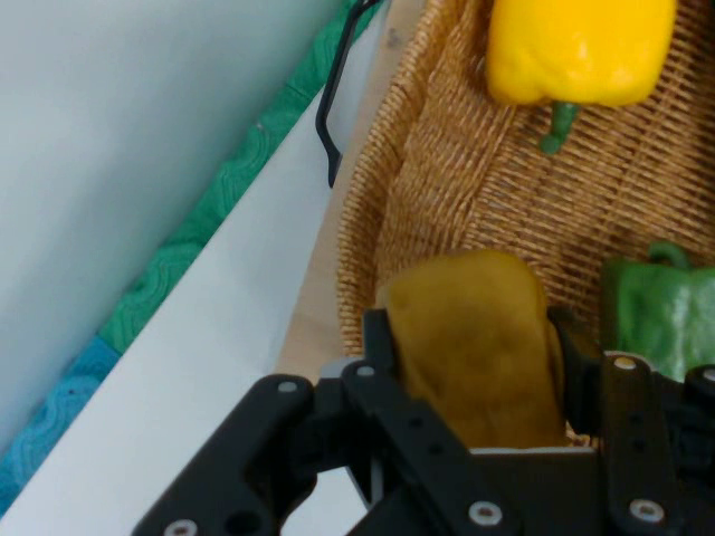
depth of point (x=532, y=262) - 0.32 meters
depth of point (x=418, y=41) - 0.27 meters
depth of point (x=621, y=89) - 0.27 meters
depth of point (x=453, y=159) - 0.31 meters
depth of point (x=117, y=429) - 0.36 meters
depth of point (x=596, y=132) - 0.32 meters
